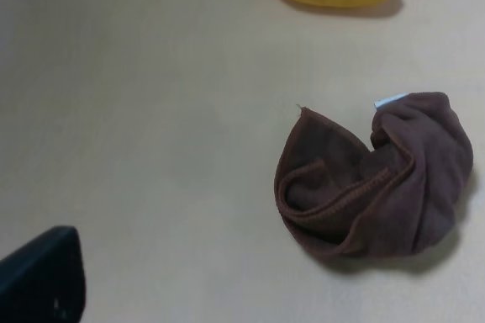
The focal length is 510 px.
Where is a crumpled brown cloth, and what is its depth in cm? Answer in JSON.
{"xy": [377, 178], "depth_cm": 32.5}
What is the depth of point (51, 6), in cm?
48.7
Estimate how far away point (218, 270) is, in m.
0.356
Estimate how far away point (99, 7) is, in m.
0.486
